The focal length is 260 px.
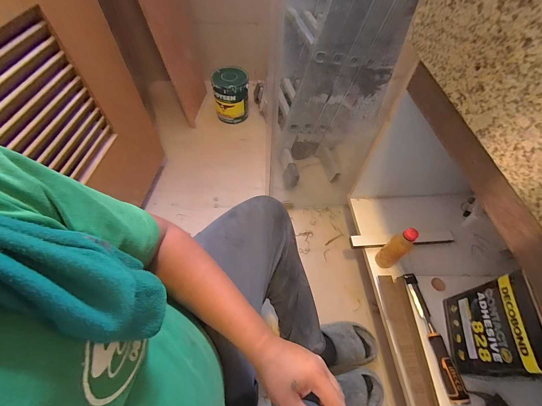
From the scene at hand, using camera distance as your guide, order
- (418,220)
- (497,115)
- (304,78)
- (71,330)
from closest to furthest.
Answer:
(71,330) < (497,115) < (418,220) < (304,78)

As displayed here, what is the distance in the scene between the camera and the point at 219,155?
1.24 m

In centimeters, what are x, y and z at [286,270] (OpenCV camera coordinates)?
(3.7, 15.8, 60.3)

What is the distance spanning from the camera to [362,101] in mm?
632

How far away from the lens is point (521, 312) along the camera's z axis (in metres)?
0.45

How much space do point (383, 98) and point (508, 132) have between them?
0.36m

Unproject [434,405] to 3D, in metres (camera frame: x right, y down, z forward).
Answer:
(0.358, 0.442, 0.560)

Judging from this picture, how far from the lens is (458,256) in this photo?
0.81 metres

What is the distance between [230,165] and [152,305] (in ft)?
3.28

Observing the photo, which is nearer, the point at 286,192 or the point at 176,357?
the point at 176,357

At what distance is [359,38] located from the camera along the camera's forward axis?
2.677 feet

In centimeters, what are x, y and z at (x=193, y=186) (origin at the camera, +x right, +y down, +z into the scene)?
(-34.3, -7.1, 113.5)

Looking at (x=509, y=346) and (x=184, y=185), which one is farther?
(x=184, y=185)

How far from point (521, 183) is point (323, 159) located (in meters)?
0.91

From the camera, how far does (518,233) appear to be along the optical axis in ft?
1.09

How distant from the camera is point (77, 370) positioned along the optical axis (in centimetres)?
18.3

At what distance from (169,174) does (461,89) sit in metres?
1.09

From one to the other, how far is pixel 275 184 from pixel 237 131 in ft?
1.39

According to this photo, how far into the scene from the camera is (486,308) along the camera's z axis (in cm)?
51.8

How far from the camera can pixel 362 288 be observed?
0.86m

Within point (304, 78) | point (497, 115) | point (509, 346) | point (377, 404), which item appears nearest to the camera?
point (497, 115)

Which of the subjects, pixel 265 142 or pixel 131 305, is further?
pixel 265 142
